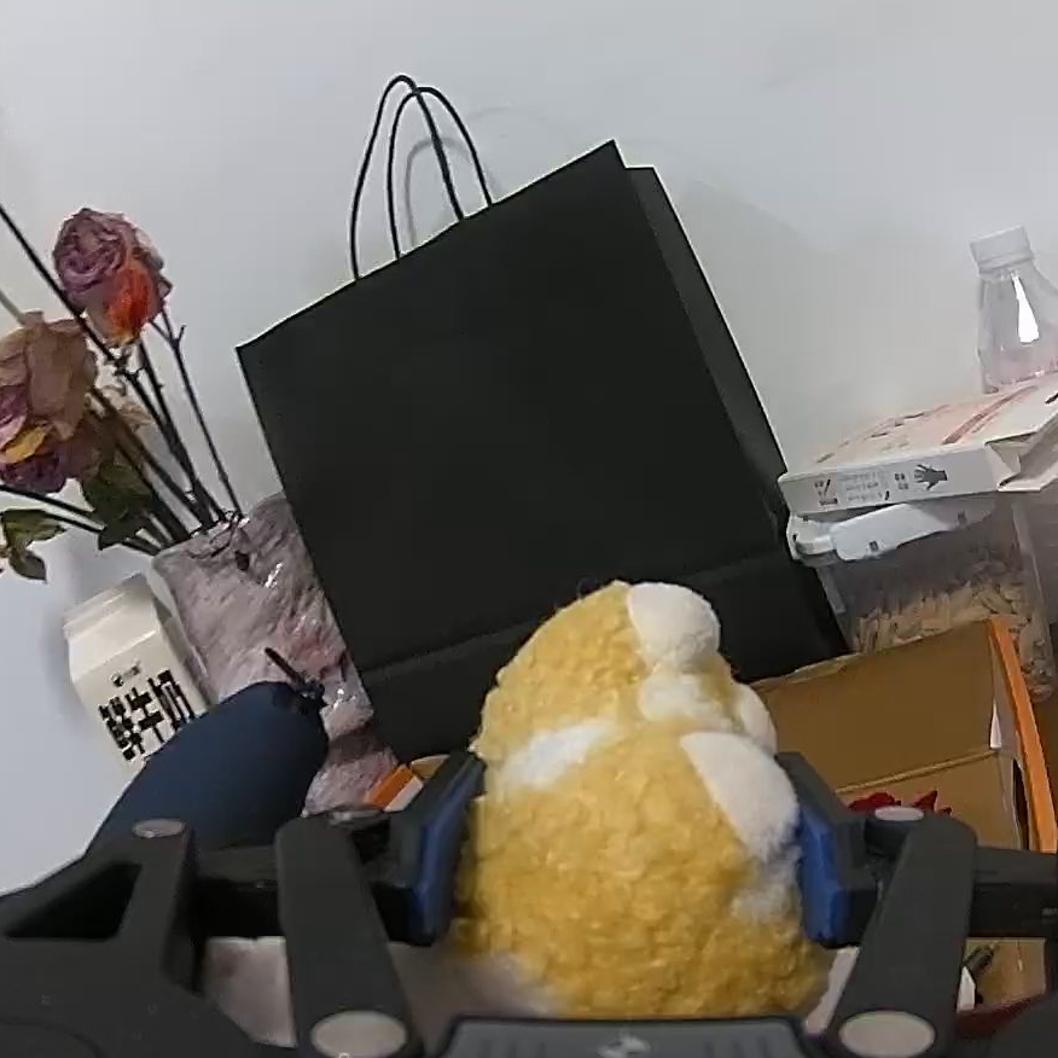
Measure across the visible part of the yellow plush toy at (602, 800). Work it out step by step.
True size ~ 4.1 cm
Opposite edges: (477, 800), (795, 800)
Size in the image = 795 - 477 = 318 px
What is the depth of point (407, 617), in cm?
48.5
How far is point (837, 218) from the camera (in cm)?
47.3
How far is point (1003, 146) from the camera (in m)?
0.436
